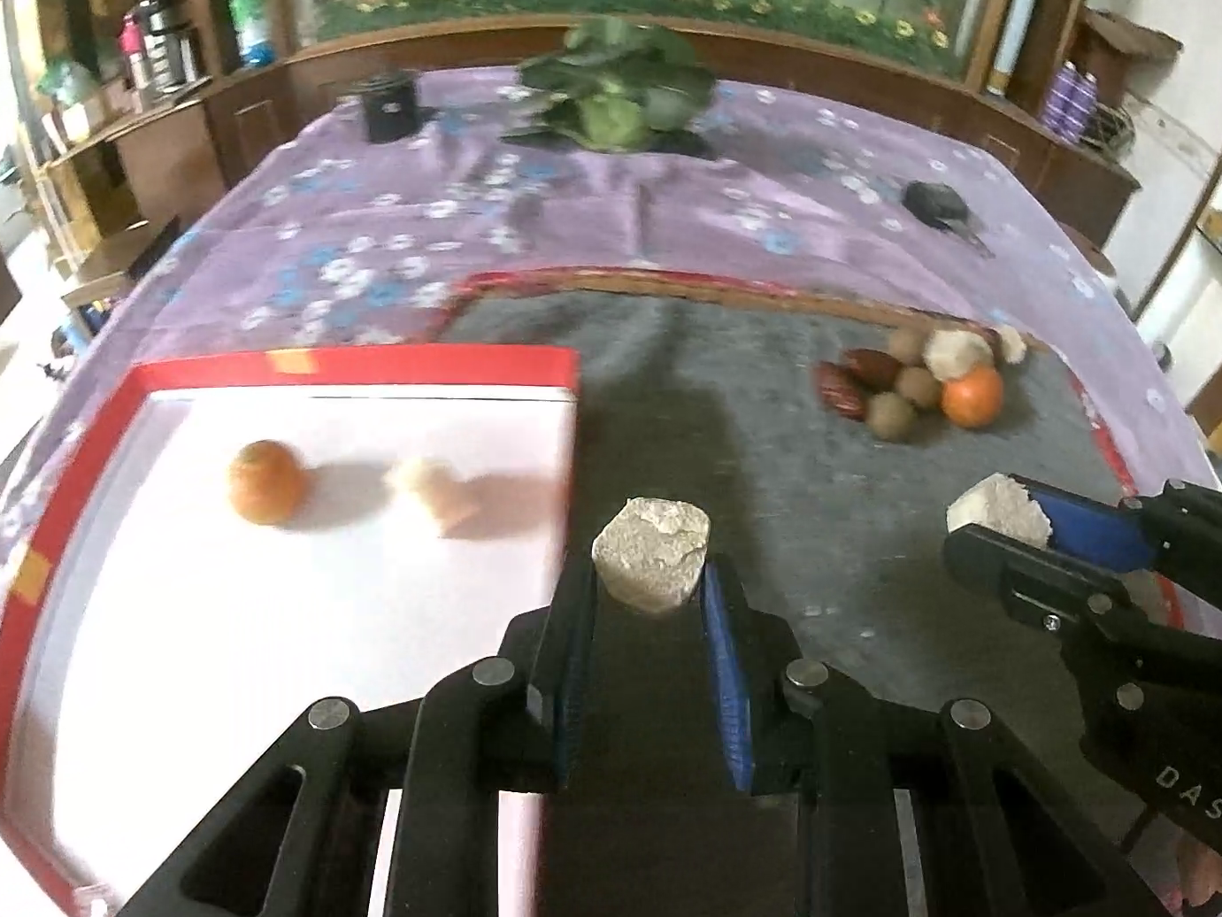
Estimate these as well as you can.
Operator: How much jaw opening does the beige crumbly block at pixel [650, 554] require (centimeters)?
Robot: about 2.4 centimeters
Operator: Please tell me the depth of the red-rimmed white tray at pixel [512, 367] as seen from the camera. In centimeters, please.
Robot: about 21.5 centimeters
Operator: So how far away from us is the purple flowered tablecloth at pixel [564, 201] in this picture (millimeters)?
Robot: about 348 millimeters
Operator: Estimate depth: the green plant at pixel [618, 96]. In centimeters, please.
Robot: about 35.7 centimeters
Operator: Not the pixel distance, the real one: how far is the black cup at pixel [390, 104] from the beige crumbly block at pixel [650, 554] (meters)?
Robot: about 0.501 meters
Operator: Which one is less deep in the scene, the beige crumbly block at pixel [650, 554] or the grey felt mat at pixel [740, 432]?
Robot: the beige crumbly block
